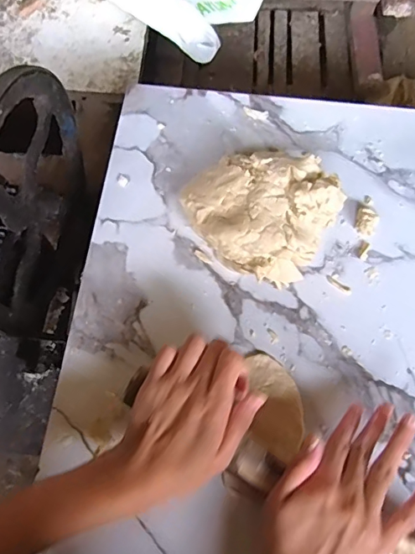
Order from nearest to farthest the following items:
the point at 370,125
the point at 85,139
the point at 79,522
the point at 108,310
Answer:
the point at 79,522 → the point at 108,310 → the point at 370,125 → the point at 85,139

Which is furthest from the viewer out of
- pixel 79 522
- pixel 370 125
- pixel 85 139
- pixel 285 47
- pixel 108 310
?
pixel 285 47

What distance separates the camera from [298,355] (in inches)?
16.70

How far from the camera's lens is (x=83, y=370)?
1.370 ft

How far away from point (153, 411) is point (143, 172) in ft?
0.826

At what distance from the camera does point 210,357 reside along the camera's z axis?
1.200ft

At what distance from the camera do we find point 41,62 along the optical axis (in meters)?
0.804

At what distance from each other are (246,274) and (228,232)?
6.2 cm

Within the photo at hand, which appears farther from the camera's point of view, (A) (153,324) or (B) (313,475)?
(A) (153,324)

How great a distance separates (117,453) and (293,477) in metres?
0.127

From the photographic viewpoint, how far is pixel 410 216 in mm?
473

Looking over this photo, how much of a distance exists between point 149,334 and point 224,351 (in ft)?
0.312

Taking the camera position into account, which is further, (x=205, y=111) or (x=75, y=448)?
(x=205, y=111)

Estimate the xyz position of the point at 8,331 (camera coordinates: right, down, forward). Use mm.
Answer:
(-192, 52, 451)

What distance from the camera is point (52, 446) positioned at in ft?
1.292

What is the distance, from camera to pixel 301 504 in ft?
1.085

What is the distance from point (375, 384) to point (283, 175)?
19.7cm

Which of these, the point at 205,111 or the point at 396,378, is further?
the point at 205,111

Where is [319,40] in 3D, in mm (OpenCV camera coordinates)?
(257, -540, 1064)

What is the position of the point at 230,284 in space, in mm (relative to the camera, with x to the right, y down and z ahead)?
(21, 7, 447)

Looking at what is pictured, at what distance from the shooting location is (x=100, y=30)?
2.697 ft

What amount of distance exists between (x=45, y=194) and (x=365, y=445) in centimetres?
36.1

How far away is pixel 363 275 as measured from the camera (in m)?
0.450
